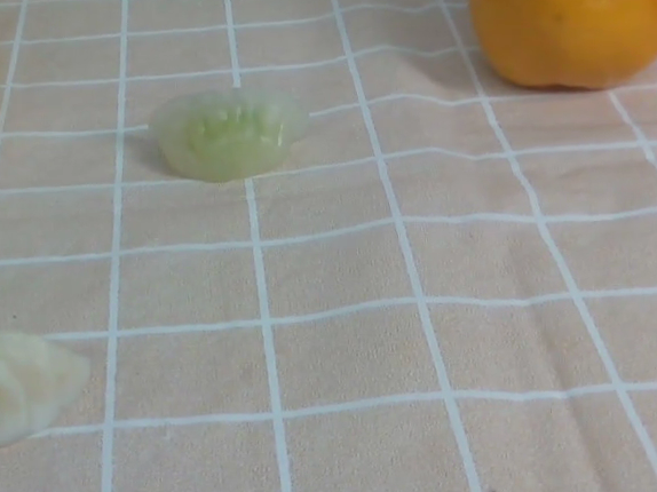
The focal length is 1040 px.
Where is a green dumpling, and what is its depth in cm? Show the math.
Pixel: (226, 134)
Endpoints: (159, 143), (306, 126)
Span in the image = √((306 - 159)² + (143 - 126)²) = 148 px
Actual span ≈ 5.8 cm
Depth = focal length × actual span / span in the image = 1040 × 5.8 / 148 = 40.8 cm
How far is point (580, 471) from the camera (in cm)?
27.2
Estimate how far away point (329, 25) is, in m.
0.46
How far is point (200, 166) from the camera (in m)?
0.38
